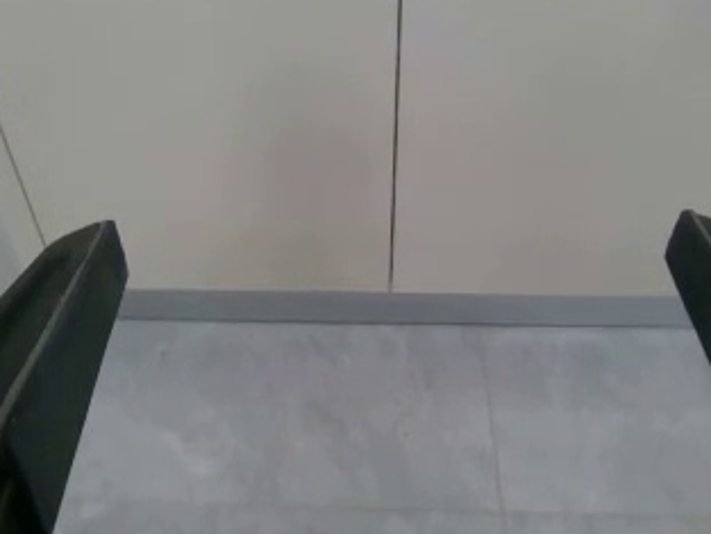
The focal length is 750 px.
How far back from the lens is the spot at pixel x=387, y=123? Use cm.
75.4 centimetres

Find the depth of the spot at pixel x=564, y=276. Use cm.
89.4 centimetres

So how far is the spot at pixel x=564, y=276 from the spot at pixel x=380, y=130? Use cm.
30.2 centimetres

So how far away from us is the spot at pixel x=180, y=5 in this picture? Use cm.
67.1 centimetres

